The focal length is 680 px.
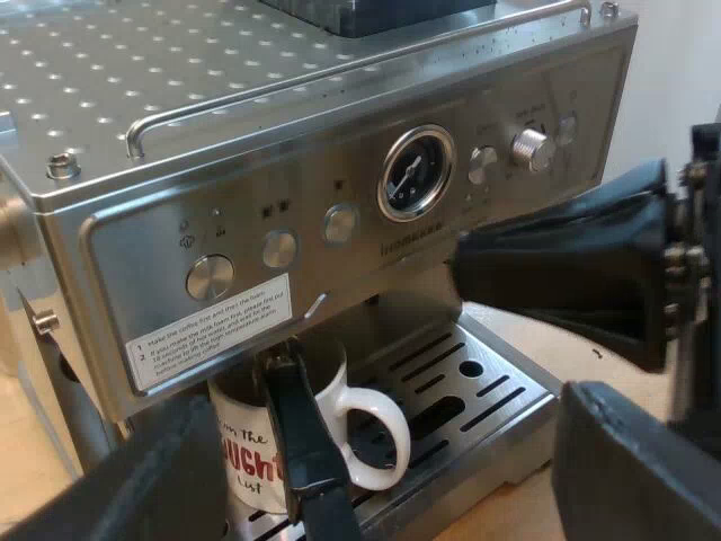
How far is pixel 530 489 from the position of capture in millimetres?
504

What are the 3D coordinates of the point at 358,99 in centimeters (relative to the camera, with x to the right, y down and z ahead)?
(-0.4, -7.2, 26.4)

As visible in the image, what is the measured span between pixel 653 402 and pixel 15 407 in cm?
53.1

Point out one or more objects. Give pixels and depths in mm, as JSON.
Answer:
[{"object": "drip tray", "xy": [479, 395], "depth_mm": 505}, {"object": "rail", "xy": [338, 73], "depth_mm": 278}, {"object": "white mug", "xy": [243, 433], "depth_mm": 382}, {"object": "espresso machine", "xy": [282, 227], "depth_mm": 265}, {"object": "white instruction label", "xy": [208, 329], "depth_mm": 268}]

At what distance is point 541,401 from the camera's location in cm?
49.9

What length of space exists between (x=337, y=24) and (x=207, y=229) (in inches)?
5.17

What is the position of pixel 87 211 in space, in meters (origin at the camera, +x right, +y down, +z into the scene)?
(-0.087, -0.024, 0.212)

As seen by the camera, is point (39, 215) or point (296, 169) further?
point (296, 169)

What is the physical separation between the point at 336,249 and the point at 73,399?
195mm

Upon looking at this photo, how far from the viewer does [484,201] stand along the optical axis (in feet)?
1.132

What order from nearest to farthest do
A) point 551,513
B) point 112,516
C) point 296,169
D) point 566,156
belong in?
point 112,516
point 296,169
point 566,156
point 551,513

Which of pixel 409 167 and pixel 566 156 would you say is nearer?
pixel 409 167

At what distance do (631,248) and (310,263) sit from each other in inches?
5.25

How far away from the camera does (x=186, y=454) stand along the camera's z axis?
10.0 cm

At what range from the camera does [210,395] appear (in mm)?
392

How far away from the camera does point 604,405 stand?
0.340 ft

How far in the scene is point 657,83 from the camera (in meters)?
1.427

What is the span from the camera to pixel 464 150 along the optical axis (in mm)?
316
